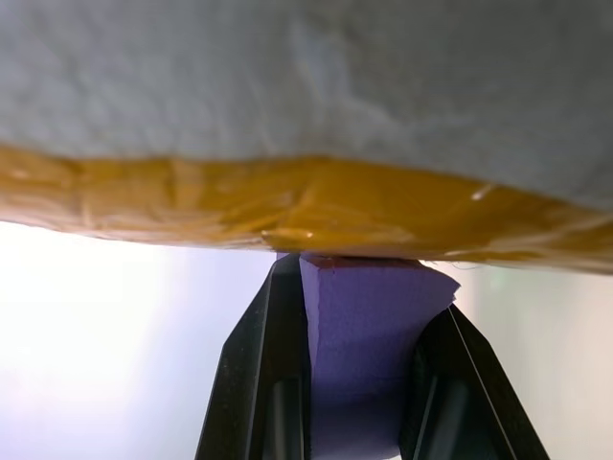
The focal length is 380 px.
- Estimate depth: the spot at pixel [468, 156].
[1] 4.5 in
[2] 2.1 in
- [2]
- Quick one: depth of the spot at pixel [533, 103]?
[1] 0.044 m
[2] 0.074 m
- [1]
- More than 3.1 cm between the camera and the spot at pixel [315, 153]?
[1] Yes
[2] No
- [1]
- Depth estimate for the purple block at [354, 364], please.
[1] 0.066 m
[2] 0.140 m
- [1]
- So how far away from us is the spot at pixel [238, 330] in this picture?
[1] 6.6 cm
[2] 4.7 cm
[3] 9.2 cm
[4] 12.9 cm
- [1]
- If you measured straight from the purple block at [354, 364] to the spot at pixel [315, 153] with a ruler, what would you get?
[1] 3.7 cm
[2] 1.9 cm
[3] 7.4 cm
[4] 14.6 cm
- [1]
